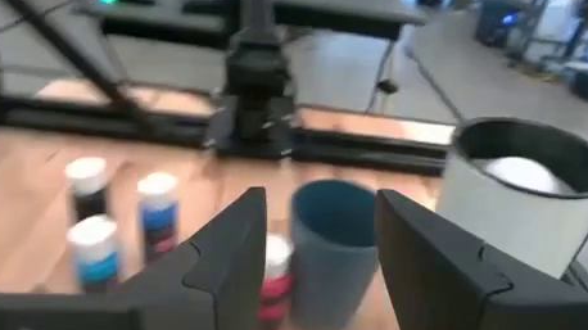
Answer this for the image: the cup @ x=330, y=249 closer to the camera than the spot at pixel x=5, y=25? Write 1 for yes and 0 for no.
1
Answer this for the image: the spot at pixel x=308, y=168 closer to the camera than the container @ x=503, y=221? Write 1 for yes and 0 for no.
0
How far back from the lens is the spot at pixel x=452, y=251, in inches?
The depth is 2.8 inches.
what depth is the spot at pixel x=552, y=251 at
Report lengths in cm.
The depth is 28.5 centimeters.
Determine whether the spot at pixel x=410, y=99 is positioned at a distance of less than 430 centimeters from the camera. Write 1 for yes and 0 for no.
1
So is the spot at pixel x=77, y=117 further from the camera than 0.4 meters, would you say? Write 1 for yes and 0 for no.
1
